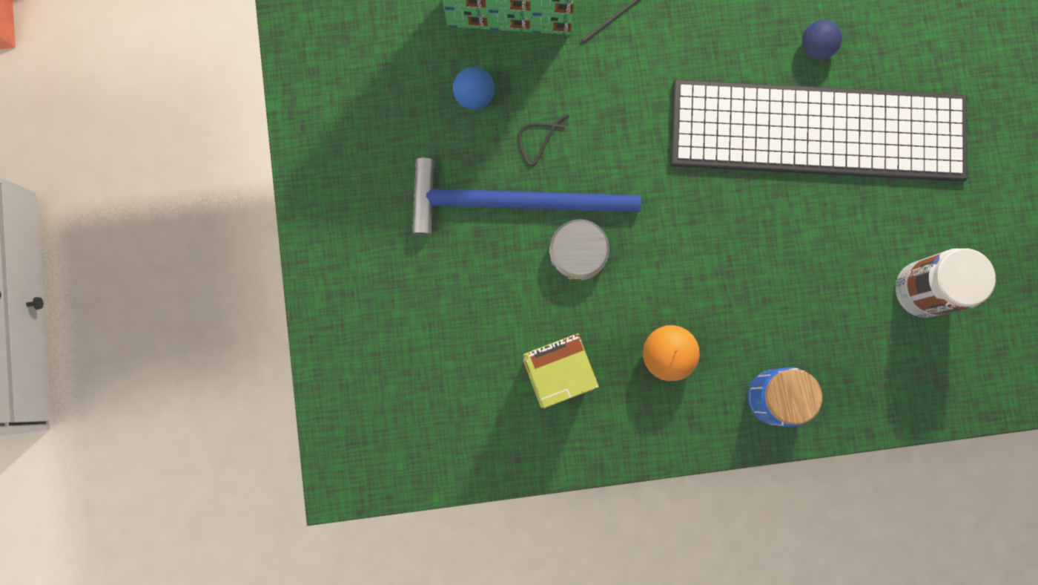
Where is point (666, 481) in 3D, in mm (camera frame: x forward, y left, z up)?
(1900, -314, -401)

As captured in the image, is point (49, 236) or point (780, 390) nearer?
point (780, 390)

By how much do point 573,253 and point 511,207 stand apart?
115 millimetres

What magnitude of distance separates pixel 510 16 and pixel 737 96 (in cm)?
35.4

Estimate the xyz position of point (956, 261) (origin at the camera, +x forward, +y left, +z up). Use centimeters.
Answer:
(117.5, -57.5, 4.0)

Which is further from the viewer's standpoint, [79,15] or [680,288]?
[79,15]

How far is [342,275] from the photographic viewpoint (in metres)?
1.310

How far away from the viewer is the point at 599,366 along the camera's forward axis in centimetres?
129.3

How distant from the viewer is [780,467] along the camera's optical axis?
74.92 inches

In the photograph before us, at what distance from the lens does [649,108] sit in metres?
1.339

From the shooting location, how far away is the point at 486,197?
4.258ft

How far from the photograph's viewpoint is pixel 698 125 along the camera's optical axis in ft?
4.326

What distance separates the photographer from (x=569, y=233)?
50.44 inches

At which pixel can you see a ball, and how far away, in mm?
(821, 39), 1296 mm

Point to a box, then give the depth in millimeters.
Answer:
(560, 371), 1091 millimeters

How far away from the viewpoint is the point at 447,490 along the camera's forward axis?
50.09 inches

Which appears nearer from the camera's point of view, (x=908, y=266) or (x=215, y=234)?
(x=908, y=266)

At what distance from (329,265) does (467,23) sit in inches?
16.34

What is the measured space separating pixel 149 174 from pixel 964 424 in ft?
5.508
